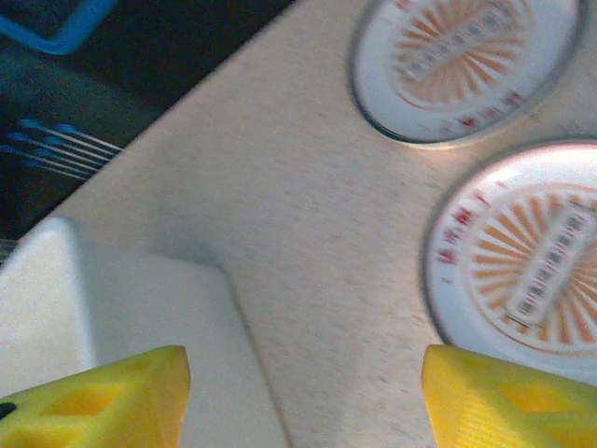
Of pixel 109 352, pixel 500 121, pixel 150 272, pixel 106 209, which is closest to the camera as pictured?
pixel 109 352

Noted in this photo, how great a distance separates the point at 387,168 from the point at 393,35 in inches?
5.00

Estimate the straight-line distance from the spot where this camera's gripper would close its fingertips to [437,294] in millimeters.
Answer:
211

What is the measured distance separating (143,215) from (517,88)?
0.47 m

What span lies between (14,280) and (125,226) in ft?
0.74

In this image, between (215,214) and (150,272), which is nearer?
(150,272)

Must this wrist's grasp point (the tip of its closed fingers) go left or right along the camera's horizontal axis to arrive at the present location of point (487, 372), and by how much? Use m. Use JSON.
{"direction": "right", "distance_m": 0.036}

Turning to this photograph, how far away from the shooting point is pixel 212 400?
286 mm

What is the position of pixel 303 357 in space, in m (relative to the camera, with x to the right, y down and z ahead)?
(0.004, 0.122, 0.343)

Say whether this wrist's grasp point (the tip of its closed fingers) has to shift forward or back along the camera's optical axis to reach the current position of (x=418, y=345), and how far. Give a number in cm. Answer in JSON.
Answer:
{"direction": "forward", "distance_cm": 19.5}

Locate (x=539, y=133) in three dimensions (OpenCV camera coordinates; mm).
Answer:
(175, -69, 264)

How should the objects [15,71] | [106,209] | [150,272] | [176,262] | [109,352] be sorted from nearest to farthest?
1. [109,352]
2. [150,272]
3. [176,262]
4. [15,71]
5. [106,209]

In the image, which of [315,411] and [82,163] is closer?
[315,411]

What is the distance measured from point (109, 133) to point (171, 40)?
19.8 cm

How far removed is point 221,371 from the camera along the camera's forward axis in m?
0.31

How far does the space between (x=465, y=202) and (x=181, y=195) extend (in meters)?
0.35

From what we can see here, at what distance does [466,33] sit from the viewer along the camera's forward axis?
303 millimetres

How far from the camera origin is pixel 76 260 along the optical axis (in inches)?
10.07

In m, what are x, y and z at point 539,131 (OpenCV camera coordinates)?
(0.175, -0.071, 0.264)

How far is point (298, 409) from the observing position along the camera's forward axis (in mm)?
336

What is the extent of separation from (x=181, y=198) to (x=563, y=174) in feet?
1.35

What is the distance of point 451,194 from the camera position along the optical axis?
0.29 meters

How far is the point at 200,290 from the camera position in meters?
0.36

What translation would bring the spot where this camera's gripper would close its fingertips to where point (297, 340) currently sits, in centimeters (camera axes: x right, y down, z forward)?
(-0.4, 7.3, 25.7)

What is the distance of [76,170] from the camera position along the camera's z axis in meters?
0.61

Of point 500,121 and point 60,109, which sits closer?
point 500,121

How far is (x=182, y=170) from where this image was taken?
491mm
